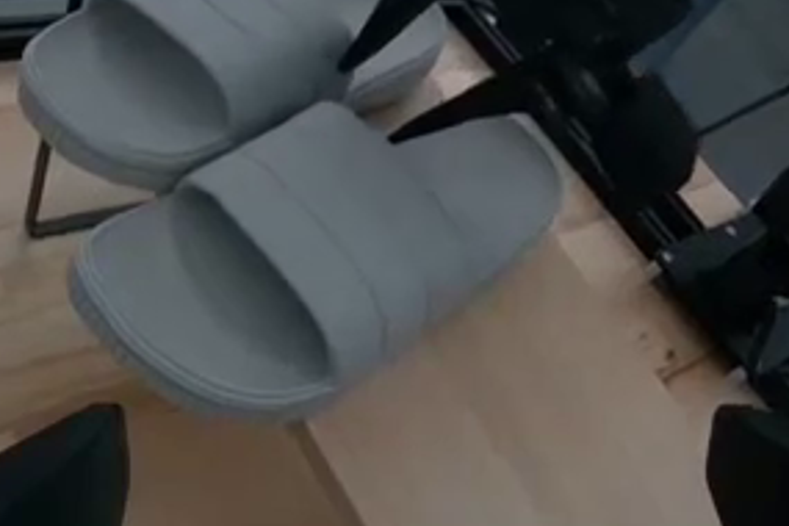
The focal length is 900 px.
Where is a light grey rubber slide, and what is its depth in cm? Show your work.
Location: (267, 280)
Edge pixels: (259, 140), (387, 360)
Span in the image = √((387 - 259)² + (360 - 140)²) = 255 px
Physical span ≈ 9.8 cm
Depth = focal length × physical span / span in the image = 900 × 9.8 / 255 = 34.6 cm
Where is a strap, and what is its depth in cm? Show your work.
Location: (316, 189)
Edge pixels: (265, 136), (422, 330)
Span in the image = √((422 - 265)² + (330 - 136)²) = 250 px
Physical span ≈ 9.6 cm
Depth = focal length × physical span / span in the image = 900 × 9.6 / 250 = 34.6 cm
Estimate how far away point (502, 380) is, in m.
0.408
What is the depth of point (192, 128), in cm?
35.5
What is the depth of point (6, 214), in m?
0.526
